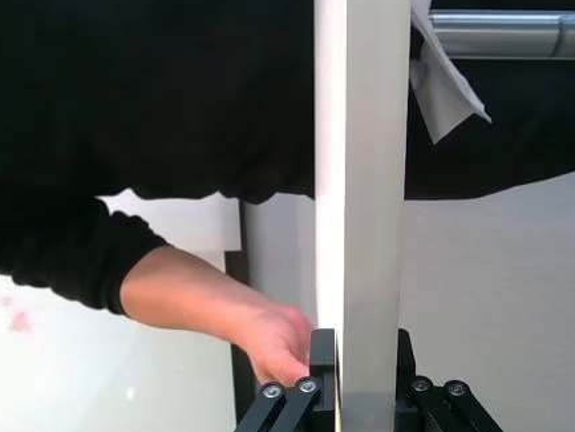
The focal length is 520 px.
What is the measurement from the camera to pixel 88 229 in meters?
0.601

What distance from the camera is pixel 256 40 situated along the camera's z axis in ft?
1.753

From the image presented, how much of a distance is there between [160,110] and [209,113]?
0.049 meters

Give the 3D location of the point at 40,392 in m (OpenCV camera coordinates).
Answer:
(-0.609, 0.438, 1.334)

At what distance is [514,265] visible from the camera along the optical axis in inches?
48.78

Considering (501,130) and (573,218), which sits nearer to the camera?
(501,130)

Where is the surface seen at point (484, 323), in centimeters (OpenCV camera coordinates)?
(49.5, 27.0, 127.6)

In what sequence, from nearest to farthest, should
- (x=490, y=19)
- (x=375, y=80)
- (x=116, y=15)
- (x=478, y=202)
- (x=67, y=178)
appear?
1. (x=375, y=80)
2. (x=490, y=19)
3. (x=116, y=15)
4. (x=67, y=178)
5. (x=478, y=202)

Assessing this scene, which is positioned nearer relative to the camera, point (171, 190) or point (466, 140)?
point (466, 140)

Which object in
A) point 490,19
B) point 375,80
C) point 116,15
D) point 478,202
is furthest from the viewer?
point 478,202

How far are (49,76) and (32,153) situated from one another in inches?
3.16

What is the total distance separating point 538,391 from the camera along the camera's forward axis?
1314mm

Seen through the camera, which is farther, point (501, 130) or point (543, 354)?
point (543, 354)

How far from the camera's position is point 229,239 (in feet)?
4.025

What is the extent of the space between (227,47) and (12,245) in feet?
1.046

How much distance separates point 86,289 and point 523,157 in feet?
1.662

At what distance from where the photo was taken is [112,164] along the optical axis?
22.59 inches

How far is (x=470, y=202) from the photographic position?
3.957 ft

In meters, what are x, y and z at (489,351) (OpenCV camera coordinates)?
(0.515, 0.345, 1.292)

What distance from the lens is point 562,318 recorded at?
4.159 feet

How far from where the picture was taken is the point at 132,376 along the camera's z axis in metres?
1.324

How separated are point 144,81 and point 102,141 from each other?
78 millimetres

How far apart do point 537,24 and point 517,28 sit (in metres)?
0.012
